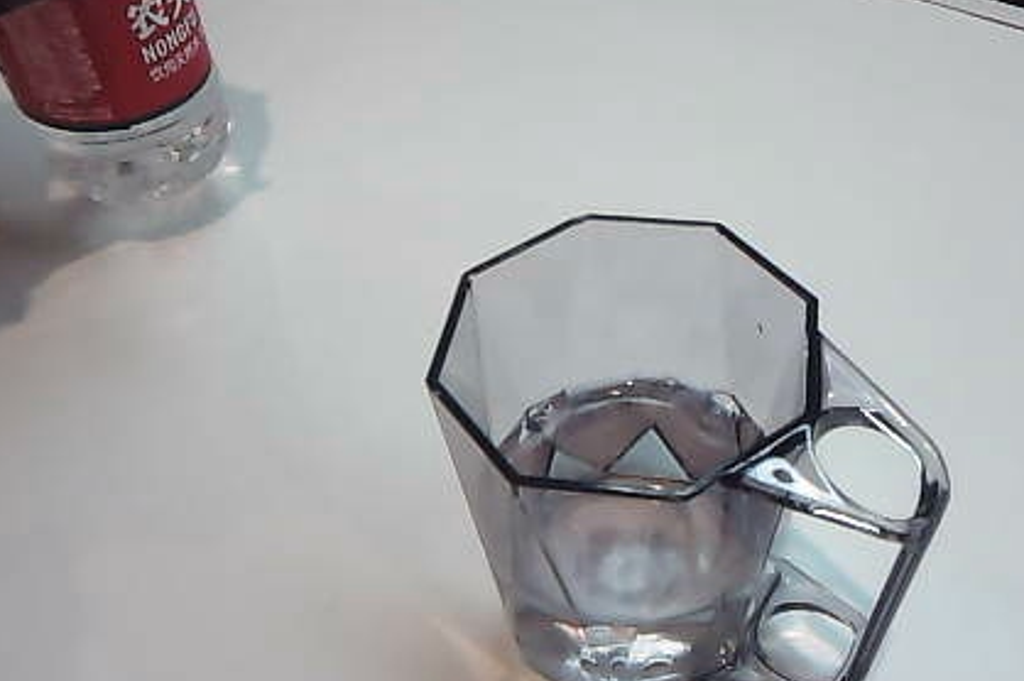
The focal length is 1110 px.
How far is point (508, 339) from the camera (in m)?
0.25
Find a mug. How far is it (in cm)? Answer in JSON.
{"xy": [635, 385], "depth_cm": 28.0}
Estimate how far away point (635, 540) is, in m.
0.21
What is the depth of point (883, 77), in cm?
45.7
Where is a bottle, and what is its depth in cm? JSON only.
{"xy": [106, 62], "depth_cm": 33.7}
